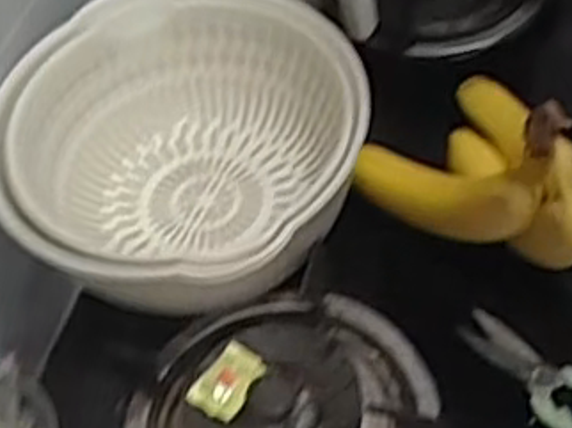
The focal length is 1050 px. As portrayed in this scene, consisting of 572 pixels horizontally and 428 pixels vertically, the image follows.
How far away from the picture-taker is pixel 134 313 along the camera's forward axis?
701 millimetres

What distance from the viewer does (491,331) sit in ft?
2.311

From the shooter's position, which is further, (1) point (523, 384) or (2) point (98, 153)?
(2) point (98, 153)

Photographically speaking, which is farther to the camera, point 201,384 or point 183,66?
point 183,66

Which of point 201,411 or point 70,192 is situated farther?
point 70,192

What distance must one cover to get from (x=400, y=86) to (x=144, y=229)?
0.808 feet

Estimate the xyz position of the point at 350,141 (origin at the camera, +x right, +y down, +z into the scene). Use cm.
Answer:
(4.1, -4.6, 66.5)

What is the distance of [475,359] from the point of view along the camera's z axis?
26.88 inches

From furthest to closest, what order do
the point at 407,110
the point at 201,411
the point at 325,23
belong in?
the point at 407,110
the point at 325,23
the point at 201,411

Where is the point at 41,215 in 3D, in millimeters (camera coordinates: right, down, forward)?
(-151, 1, 663)

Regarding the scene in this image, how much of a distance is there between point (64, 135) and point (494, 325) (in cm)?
33.0

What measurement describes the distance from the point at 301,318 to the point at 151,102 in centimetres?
20.3

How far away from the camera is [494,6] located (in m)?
0.873

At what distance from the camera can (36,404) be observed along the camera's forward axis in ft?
1.921

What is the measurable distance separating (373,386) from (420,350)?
0.128 ft

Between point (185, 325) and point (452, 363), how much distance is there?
0.181 meters

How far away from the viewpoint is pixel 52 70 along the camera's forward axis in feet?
2.427

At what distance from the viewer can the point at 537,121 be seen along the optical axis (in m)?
0.601

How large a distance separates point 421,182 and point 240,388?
19.1 centimetres

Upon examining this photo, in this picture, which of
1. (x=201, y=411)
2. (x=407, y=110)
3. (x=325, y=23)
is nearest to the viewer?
(x=201, y=411)

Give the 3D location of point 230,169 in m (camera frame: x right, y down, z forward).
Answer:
(-0.041, -0.033, 0.787)

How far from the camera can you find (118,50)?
2.562 ft

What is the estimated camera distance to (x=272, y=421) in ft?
2.108
